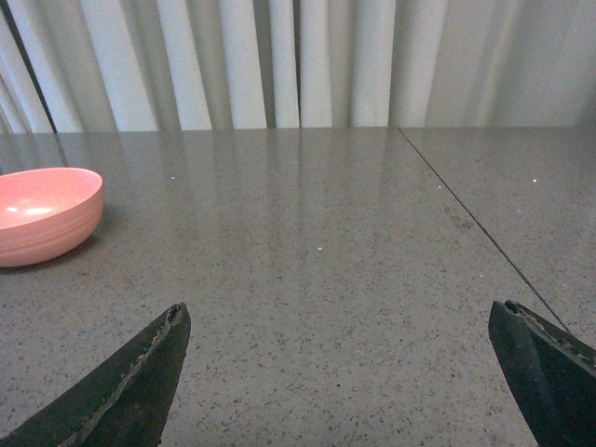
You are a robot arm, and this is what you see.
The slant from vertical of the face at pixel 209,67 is 1 deg.
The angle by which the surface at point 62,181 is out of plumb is 14 deg.
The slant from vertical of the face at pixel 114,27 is 4 deg.
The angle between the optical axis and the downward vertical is 61 deg.
